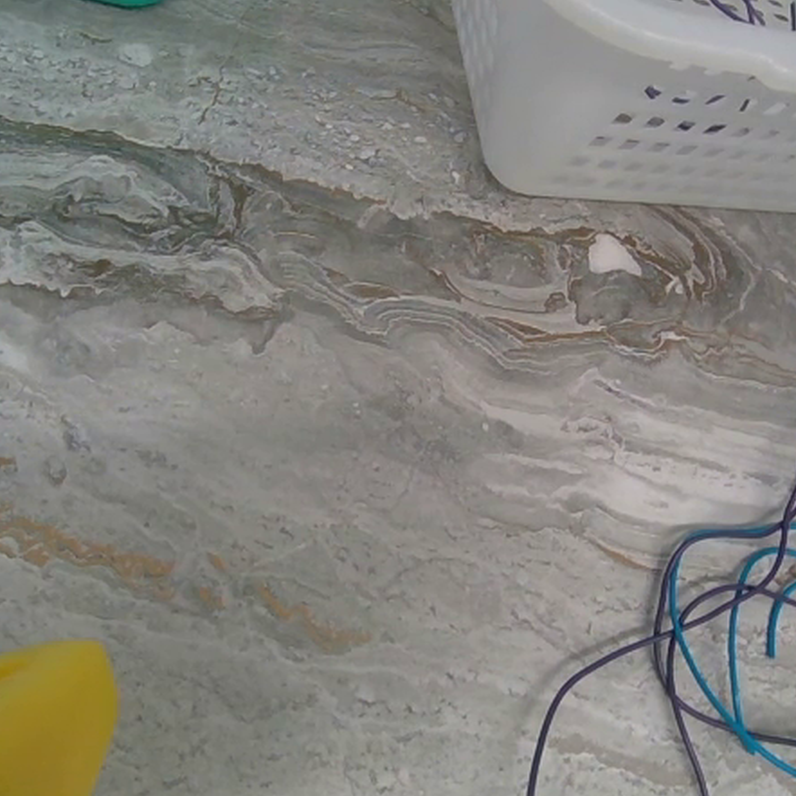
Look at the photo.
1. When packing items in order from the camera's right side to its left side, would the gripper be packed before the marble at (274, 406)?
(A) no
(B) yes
B
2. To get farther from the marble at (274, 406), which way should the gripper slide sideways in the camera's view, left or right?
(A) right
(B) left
A
